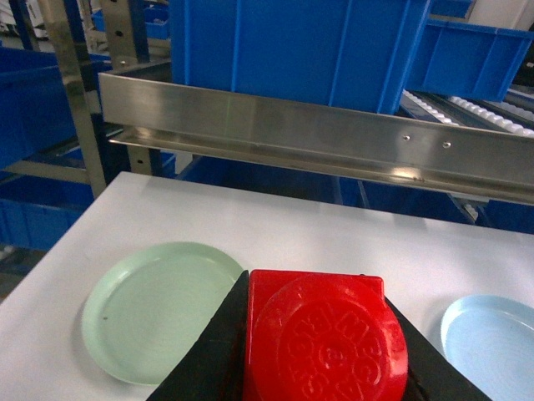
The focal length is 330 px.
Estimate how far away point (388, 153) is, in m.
0.48
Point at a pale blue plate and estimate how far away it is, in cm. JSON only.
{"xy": [486, 329], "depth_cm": 40.6}
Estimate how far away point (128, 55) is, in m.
0.58
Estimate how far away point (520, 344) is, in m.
0.40
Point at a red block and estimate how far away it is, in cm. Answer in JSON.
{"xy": [325, 337], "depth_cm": 6.4}
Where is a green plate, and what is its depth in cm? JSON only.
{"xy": [147, 311], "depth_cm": 38.1}
